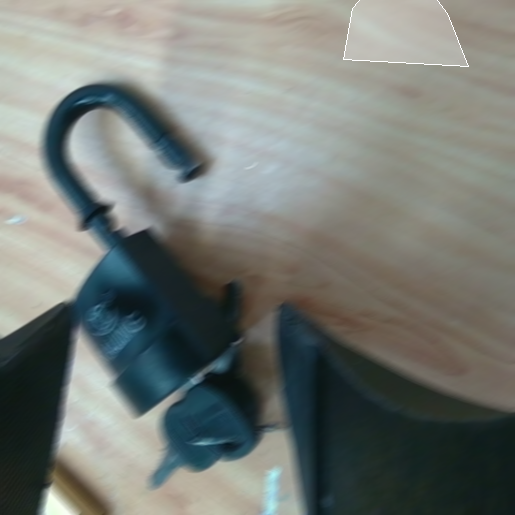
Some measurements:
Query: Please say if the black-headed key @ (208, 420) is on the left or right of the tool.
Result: Right
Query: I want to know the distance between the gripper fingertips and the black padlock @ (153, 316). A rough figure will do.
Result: Approx. 1cm
